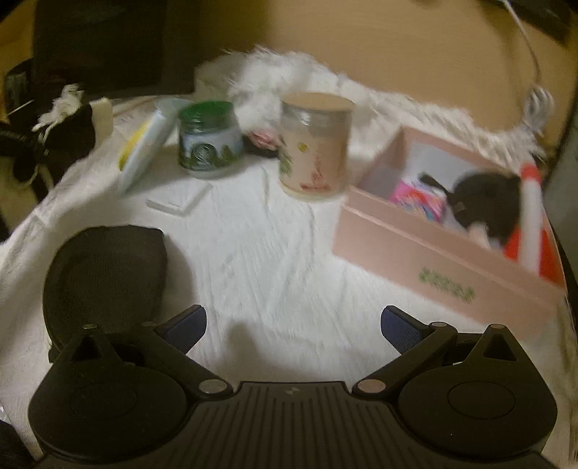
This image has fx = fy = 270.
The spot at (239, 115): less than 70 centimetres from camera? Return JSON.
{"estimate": true}
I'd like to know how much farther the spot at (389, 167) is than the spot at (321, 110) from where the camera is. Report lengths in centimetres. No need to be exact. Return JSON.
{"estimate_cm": 7}
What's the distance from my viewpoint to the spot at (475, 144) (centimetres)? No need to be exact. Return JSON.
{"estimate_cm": 31}
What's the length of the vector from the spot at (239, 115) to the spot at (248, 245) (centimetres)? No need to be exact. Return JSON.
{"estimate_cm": 24}
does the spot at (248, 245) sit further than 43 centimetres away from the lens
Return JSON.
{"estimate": false}
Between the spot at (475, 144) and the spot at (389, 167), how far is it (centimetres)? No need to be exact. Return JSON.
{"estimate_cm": 17}
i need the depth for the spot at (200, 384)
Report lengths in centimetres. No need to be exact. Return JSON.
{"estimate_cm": 6}
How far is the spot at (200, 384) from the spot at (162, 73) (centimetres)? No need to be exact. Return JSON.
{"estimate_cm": 43}
